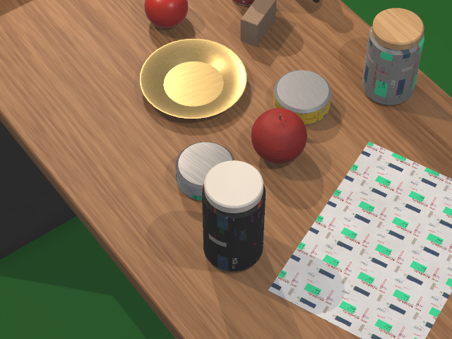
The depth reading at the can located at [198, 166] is 5 ft.
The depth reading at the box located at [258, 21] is 6 ft.
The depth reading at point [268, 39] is 6 ft.
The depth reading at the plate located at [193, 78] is 6 ft.
